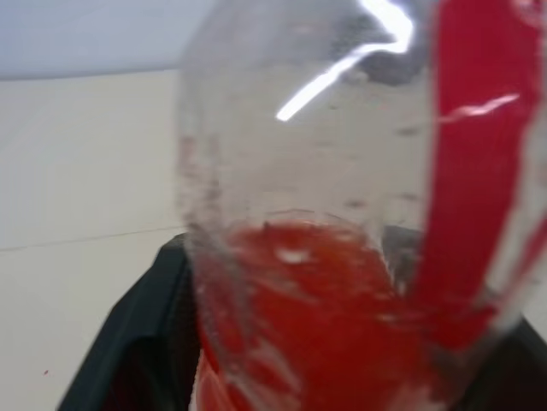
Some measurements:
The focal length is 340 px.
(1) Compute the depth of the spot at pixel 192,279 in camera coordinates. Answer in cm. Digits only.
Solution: 6.9
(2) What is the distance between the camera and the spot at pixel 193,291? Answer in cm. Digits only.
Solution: 6.9
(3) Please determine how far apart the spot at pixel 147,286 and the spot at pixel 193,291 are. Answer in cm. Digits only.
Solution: 0.9
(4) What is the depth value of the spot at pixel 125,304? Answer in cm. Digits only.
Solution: 6.6
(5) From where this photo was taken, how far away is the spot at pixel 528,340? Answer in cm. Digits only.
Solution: 6.5
